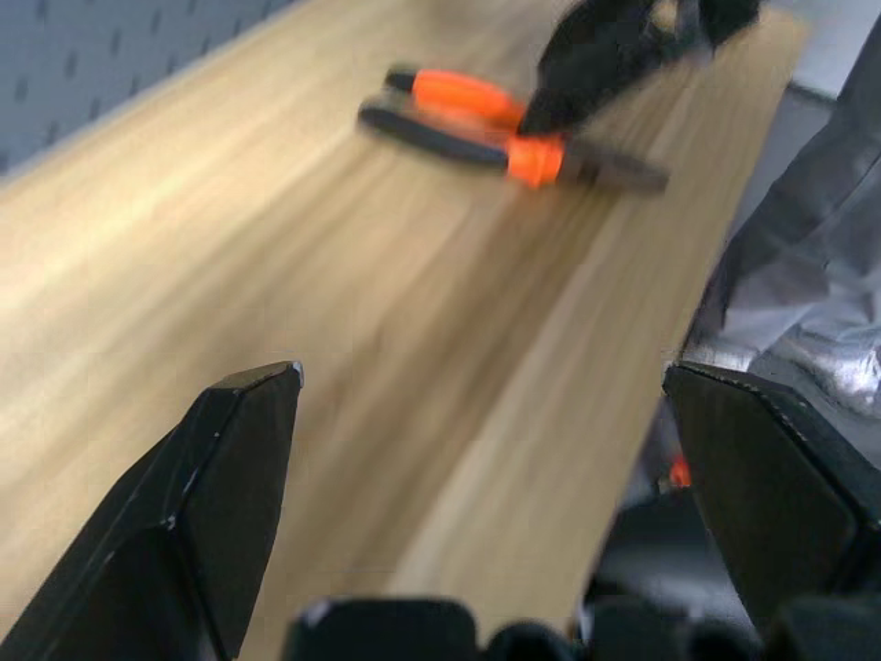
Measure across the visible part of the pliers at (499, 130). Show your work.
True size ≈ 15.7 cm
Edges: (386, 92), (663, 186)
Apparent size = sqrt((663 - 386)^2 + (186 - 92)^2) = 293 px
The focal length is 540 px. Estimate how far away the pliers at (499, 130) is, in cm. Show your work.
Distance = focal length * true size / apparent size = 540 * 15.7 / 293 = 28.9 cm
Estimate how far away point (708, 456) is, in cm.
9.0
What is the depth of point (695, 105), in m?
0.326
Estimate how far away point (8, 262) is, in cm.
21.4
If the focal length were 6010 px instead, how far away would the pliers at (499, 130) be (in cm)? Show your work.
Distance = focal length * true size / apparent size = 6010 * 15.7 / 293 = 322.0 cm
